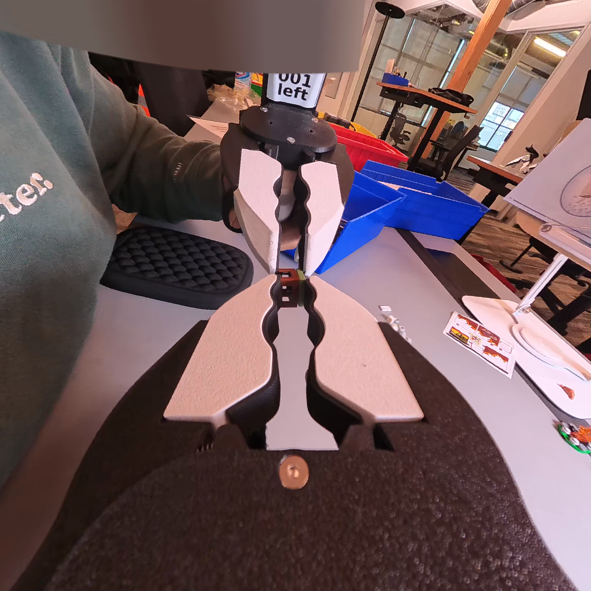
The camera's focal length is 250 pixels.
How far does the camera sit from the sticker sheet located at (478, 346)? Round it. 15 in.
Range to the spot at (414, 301)? Round it. 17 in.
I'm wondering how far the sticker sheet located at (478, 346) is from the spot at (414, 301). Round it. 4 in.
Say the depth of the spot at (4, 137). Round it. 6 in.
